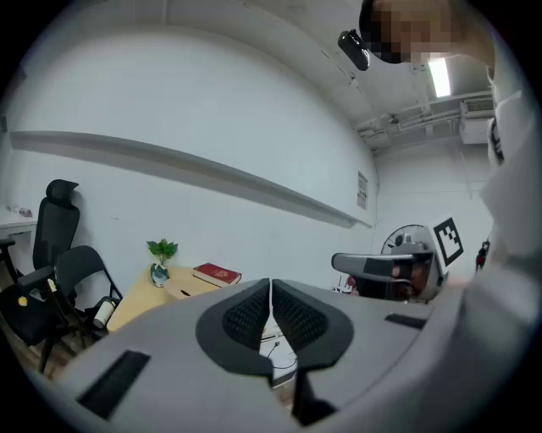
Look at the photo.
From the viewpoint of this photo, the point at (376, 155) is 87.4 in away.
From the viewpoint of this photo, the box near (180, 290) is 18.0 in away.
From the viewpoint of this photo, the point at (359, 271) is 5.5 in away.
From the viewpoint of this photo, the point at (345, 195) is 60.0 in away.
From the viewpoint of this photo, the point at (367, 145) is 82.7 in away.
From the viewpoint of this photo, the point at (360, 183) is 72.1 in away.
